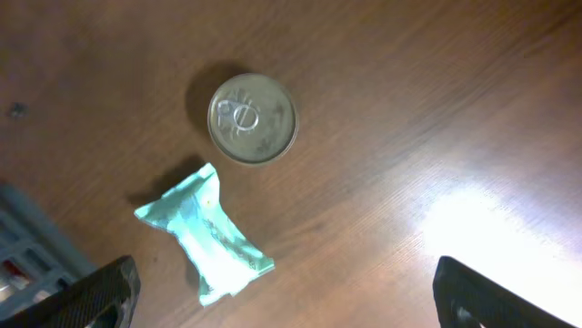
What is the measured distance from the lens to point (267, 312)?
0.320 metres

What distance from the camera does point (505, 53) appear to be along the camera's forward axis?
0.919 feet

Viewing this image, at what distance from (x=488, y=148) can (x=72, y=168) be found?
41.5 centimetres

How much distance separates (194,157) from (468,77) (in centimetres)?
27.7

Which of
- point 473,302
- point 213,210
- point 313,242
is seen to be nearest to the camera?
point 473,302

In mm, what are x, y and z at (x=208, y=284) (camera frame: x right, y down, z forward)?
(-74, 113, 272)

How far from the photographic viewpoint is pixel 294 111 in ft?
0.830

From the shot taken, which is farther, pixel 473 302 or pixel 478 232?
pixel 478 232

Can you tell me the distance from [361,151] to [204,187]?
0.154 m

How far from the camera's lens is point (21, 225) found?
29.2 centimetres

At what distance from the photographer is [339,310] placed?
1.057 feet

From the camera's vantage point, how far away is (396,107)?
28.6 cm

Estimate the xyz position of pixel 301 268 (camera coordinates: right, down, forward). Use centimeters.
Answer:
(1.4, 11.1, 31.2)

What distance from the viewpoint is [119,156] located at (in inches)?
11.26

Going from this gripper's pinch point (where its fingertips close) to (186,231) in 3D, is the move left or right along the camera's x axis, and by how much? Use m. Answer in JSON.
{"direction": "left", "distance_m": 0.087}

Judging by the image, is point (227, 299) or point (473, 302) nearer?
point (473, 302)

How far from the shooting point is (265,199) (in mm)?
298

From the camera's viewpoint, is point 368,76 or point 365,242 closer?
point 368,76

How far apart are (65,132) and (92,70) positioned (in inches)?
2.58

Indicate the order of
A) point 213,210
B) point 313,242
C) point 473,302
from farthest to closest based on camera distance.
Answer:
point 313,242, point 213,210, point 473,302

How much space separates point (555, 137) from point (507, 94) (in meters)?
0.069

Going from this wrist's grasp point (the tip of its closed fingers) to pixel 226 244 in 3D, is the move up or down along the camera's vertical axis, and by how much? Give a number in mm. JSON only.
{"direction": "down", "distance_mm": 38}

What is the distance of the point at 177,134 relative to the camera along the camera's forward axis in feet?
0.932

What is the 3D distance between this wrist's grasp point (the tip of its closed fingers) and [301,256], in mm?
225

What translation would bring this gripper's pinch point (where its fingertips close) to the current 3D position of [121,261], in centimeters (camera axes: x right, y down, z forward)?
(-4.9, -0.6, -0.8)

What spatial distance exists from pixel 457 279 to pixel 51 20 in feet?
1.168

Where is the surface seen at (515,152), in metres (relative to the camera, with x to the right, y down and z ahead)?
(0.231, -0.011, 0.297)
